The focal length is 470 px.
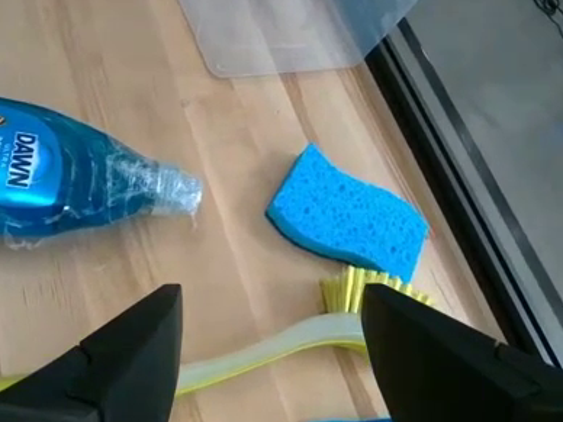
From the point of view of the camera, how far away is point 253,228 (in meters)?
0.304

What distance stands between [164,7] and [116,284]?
22.5 cm

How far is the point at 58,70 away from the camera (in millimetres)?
294

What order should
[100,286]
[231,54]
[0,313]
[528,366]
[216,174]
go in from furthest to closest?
[231,54], [216,174], [100,286], [0,313], [528,366]

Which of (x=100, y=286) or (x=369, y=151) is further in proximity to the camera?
(x=369, y=151)

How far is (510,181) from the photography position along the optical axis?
1.984 metres

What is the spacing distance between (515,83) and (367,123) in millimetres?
2265

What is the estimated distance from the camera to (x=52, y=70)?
29.2 centimetres

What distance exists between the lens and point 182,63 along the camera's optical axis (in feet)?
1.118

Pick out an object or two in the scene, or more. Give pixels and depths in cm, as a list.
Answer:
- yellow-green brush [256,354]: 24.9 cm

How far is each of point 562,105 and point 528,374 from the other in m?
2.751

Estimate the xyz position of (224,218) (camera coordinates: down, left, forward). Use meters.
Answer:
(0.005, 0.037, 0.298)

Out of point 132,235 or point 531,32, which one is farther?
point 531,32

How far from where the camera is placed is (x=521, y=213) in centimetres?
192.2

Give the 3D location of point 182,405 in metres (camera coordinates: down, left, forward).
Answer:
(0.100, 0.051, 0.236)

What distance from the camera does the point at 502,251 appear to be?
1.229 ft

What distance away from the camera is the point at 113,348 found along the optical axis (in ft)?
0.230

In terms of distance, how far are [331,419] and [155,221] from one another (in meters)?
0.153
